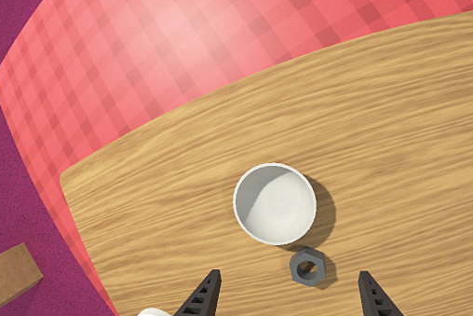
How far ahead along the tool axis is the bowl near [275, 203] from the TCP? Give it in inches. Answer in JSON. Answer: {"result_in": 8}
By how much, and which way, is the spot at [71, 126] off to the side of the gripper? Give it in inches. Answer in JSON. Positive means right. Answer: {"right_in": -13}
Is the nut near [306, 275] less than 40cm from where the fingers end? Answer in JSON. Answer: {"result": true}
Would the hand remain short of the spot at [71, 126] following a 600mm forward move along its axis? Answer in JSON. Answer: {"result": false}
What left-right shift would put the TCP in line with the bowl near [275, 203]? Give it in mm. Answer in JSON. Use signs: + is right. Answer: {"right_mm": -17}
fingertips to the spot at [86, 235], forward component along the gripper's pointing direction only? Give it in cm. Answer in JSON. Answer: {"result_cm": 23}
